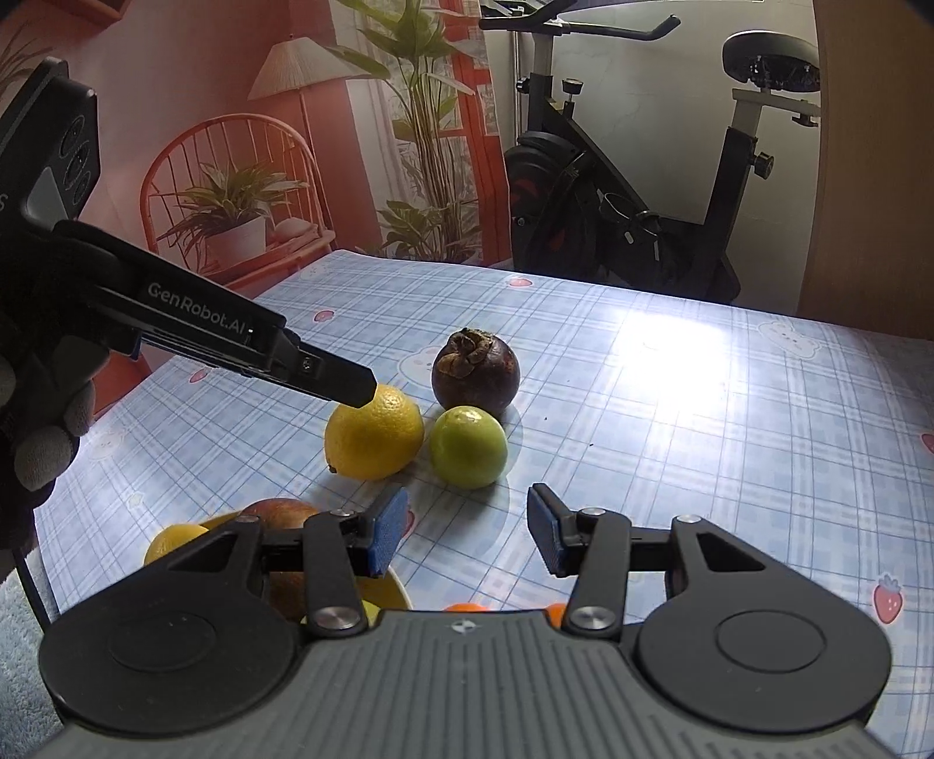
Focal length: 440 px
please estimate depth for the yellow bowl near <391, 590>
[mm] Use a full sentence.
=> The depth of the yellow bowl near <391, 590> is 183 mm.
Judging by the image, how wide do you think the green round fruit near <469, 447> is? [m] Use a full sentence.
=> The green round fruit near <469, 447> has a width of 0.044 m.
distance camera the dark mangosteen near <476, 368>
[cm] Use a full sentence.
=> Looking through the camera, the dark mangosteen near <476, 368> is about 27.3 cm away.
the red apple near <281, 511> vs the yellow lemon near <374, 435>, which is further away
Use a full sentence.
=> Comparing the red apple near <281, 511> with the yellow lemon near <374, 435>, the object at greater depth is the yellow lemon.
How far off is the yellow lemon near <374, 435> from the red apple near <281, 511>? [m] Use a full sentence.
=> The yellow lemon near <374, 435> lies at a distance from the red apple near <281, 511> of about 0.076 m.
